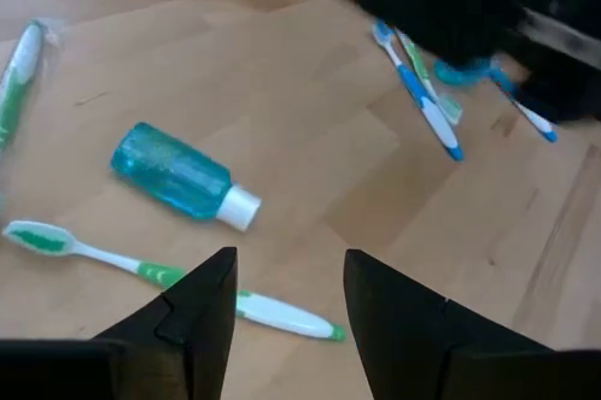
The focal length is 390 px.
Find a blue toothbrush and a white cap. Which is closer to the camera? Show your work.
Blue toothbrush: pixel (401, 66), depth ≈ 40.1 cm
White cap: pixel (240, 205), depth ≈ 22.5 cm
Depths: 22.5 < 40.1
Answer: white cap
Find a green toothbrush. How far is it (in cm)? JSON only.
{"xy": [45, 239], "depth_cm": 19.0}
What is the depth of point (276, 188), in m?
0.268
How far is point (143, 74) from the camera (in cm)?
28.9
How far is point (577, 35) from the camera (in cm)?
16.7
